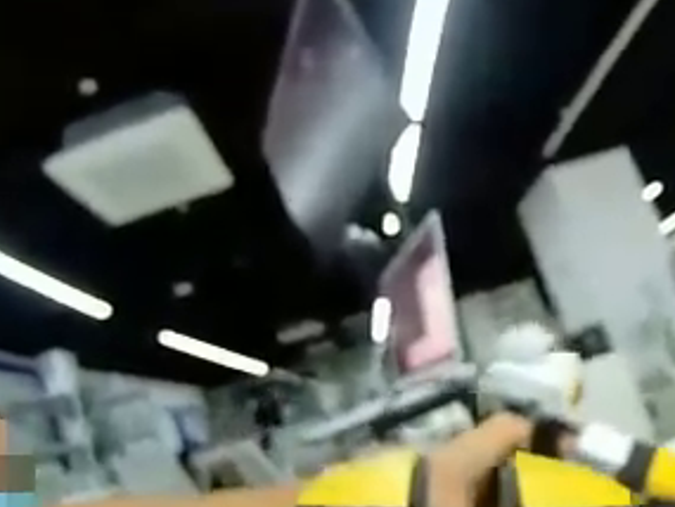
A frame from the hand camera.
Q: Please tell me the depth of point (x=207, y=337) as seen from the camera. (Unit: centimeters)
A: 582.0 cm
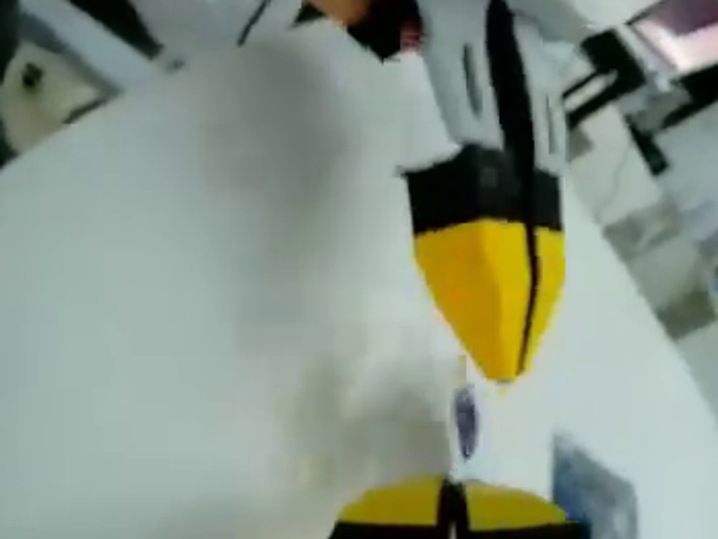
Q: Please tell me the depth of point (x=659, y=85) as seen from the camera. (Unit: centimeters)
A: 47.2 cm
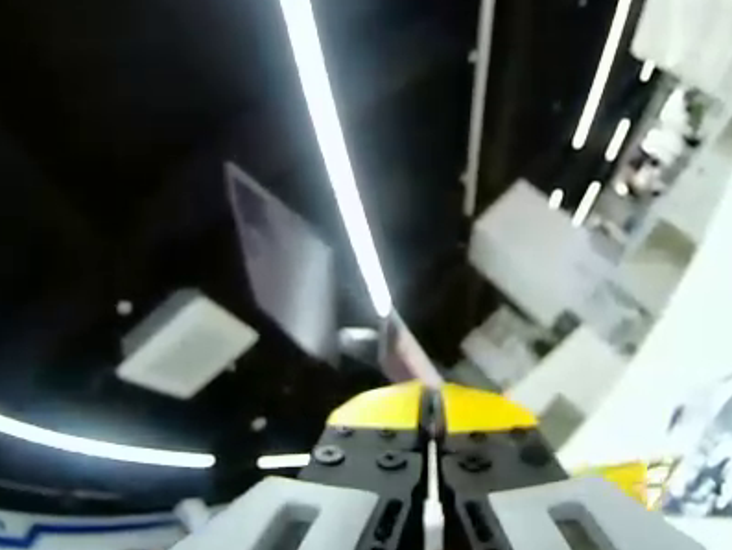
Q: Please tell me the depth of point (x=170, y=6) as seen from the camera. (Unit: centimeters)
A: 139.8 cm
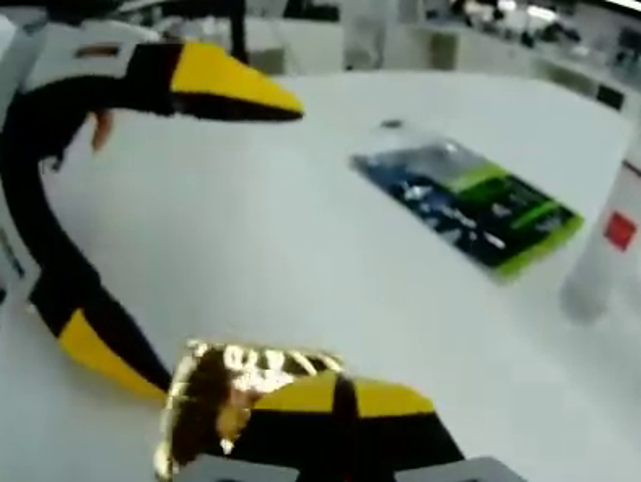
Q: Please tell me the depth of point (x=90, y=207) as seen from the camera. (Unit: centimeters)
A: 23.0 cm
